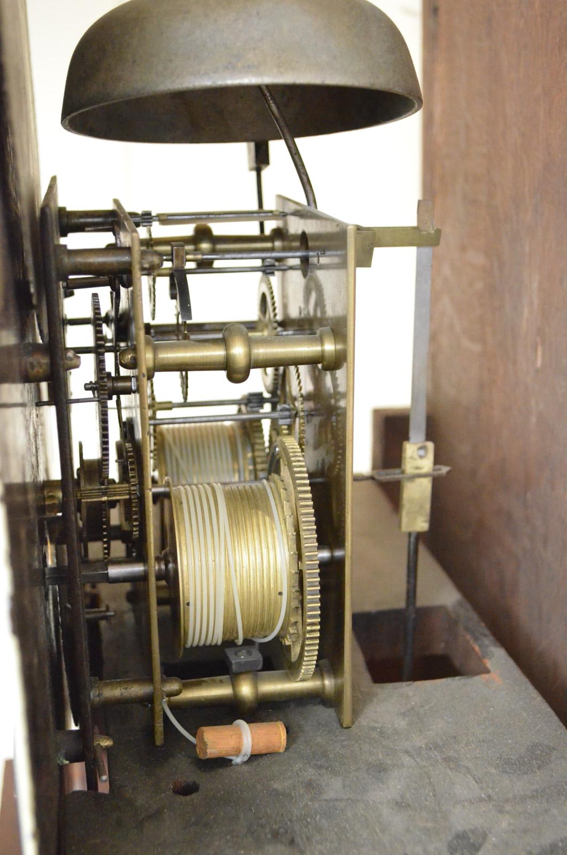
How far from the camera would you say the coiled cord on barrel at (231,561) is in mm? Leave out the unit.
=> 397
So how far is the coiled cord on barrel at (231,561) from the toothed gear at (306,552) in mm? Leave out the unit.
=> 24
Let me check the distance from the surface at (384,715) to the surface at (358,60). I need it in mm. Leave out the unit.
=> 199
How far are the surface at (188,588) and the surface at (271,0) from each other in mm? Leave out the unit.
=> 173
